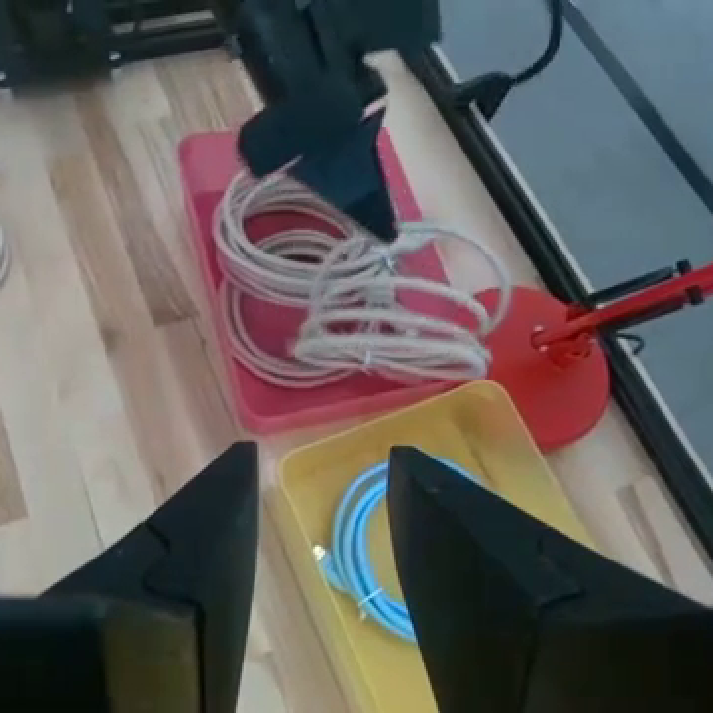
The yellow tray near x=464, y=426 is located 44.5 cm from the end effector's fingertips.
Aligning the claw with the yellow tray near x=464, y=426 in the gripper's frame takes 15.2 cm to the right and 18.0 cm down.
